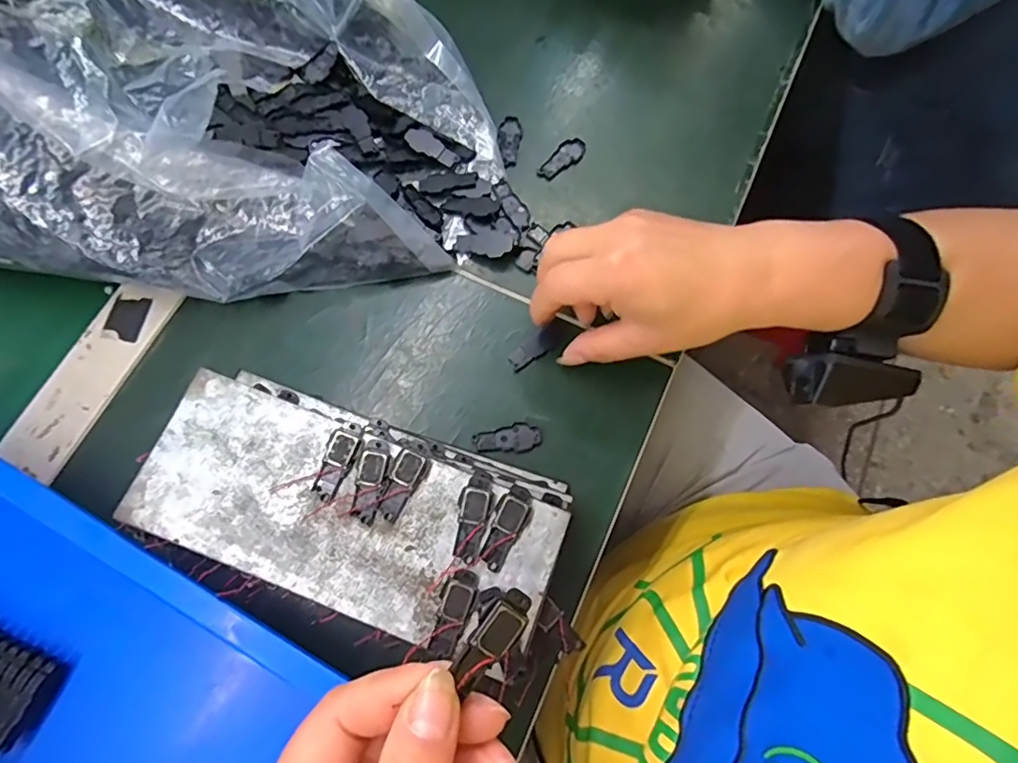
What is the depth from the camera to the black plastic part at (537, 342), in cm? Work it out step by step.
Edges: (509, 362), (569, 324)
Actual span across the line of sight ≈ 4.4 cm
Span in pixels = sqrt((569 - 509)^2 + (362 - 324)^2) = 71 px
Focal length ≈ 560 px
Distance = focal length * actual span / span in pixels = 560 * 4.4 / 71 = 34.7 cm
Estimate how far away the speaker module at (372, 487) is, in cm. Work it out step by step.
Edges: (381, 440), (359, 520)
Actual span across the line of sight ≈ 4.0 cm
Span in pixels = sqrt((381 - 359)^2 + (520 - 440)^2) = 83 px
Distance = focal length * actual span / span in pixels = 560 * 4.0 / 83 = 27.0 cm
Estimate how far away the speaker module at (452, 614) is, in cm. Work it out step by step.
Edges: (465, 569), (442, 659)
Actual span across the line of sight ≈ 4.2 cm
Span in pixels = sqrt((465 - 442)^2 + (659 - 569)^2) = 93 px
Distance = focal length * actual span / span in pixels = 560 * 4.2 / 93 = 25.3 cm
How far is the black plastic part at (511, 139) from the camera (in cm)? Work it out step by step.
Edges: (510, 116), (510, 167)
Actual span across the line of sight ≈ 3.6 cm
Span in pixels = 167 - 116 = 51 px
Distance = focal length * actual span / span in pixels = 560 * 3.6 / 51 = 39.5 cm
